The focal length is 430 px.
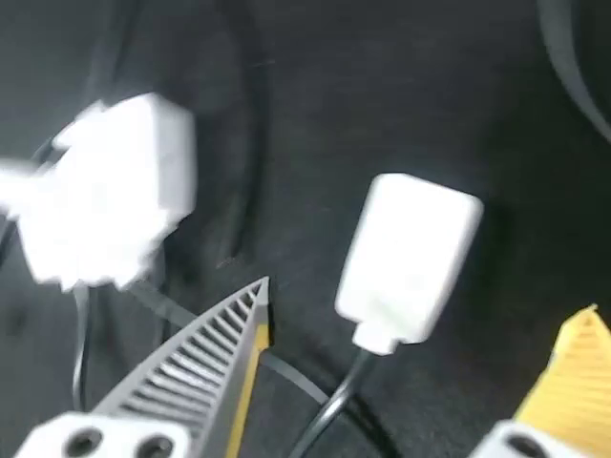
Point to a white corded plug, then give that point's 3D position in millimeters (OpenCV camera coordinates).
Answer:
(410, 259), at (38, 12, 144)

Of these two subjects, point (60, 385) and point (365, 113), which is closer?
point (365, 113)

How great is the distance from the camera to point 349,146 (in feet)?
0.579

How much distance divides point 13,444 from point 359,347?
8.06 inches

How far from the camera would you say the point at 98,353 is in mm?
218

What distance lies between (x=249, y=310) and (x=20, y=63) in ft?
0.861

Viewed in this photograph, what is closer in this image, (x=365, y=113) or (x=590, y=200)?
(x=590, y=200)

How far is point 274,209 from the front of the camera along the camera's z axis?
18.7 cm

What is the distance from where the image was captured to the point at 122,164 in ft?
0.618

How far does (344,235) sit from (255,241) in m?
0.040

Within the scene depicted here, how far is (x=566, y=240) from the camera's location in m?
0.141

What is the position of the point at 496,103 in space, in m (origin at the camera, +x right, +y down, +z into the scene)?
(0.072, -0.043, 0.155)

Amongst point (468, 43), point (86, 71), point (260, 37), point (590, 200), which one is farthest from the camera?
point (86, 71)

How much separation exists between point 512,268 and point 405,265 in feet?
0.120

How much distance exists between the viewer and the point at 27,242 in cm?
21.2

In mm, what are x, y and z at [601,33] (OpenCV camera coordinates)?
(102, -63, 143)

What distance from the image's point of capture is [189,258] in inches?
7.96

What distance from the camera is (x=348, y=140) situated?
17.7cm
